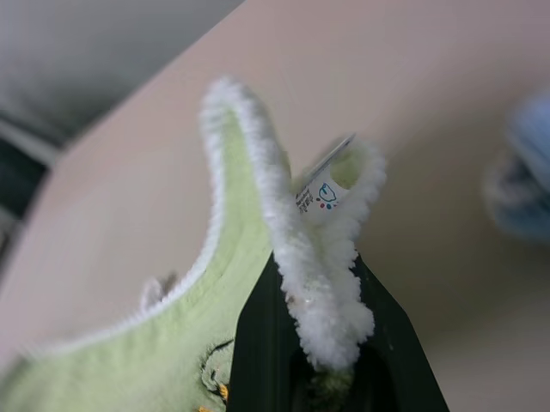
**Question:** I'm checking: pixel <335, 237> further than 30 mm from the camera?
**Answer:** yes

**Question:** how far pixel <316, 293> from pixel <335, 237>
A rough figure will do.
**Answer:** around 16 mm

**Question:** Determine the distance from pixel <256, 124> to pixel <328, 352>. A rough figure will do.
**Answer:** around 54 mm

